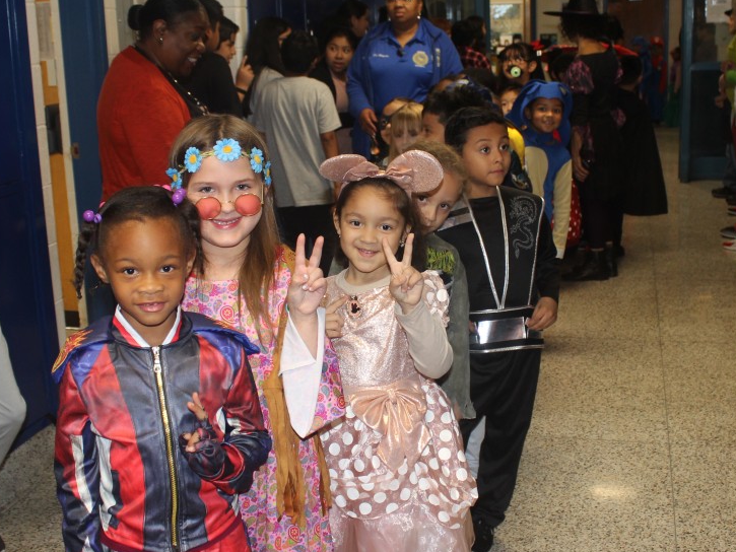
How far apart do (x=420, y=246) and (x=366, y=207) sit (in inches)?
9.3

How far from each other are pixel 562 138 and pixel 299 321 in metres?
3.63

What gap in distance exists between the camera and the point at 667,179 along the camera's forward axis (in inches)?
394

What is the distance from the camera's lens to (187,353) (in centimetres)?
184

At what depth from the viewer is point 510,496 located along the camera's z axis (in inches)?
119

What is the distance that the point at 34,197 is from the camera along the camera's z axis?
12.5 feet

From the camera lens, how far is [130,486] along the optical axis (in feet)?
5.94

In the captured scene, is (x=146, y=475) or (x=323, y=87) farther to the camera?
(x=323, y=87)

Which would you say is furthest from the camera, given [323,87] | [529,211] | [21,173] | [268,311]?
[323,87]

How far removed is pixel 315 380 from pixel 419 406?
34 cm

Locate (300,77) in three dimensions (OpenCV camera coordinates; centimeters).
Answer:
(-32, -96, 488)

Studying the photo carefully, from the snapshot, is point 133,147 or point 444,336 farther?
point 133,147

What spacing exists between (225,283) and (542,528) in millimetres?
1534

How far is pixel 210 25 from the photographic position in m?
4.11

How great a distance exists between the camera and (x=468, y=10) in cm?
1043

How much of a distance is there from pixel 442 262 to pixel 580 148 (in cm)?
381

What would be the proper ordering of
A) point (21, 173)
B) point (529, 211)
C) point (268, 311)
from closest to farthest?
point (268, 311), point (529, 211), point (21, 173)

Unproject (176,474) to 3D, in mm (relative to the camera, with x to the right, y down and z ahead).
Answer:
(-342, 353, 1812)

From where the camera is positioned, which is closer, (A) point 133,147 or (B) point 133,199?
(B) point 133,199

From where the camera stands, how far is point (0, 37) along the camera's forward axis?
11.8ft

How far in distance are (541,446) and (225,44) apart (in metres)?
2.73

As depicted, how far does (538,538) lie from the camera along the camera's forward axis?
313cm

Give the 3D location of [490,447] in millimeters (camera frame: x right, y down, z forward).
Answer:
(361, 506, 2994)
